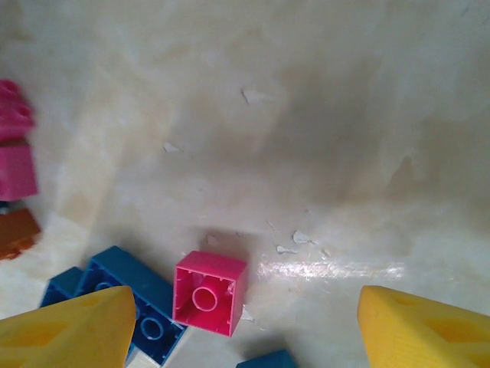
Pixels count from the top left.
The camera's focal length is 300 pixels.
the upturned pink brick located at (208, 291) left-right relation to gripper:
Left
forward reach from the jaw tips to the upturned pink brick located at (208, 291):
4.6 centimeters
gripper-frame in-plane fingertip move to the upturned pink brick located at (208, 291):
Left 1.9 centimeters; down 4.2 centimeters
